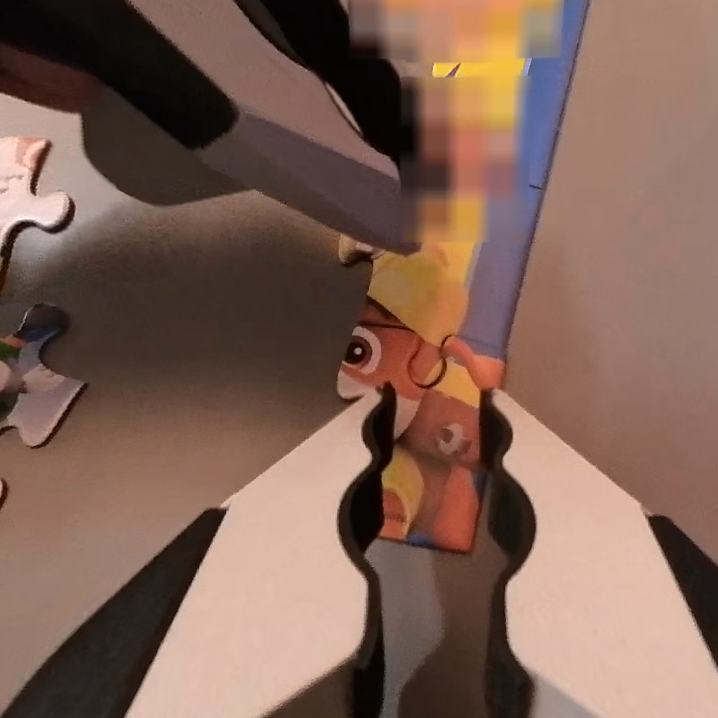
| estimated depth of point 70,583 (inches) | 6.3 |
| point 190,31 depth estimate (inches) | 4.4 |
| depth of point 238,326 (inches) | 7.4 |
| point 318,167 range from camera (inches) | 5.2 |
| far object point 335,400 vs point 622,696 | point 335,400 |
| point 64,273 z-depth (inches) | 8.0 |
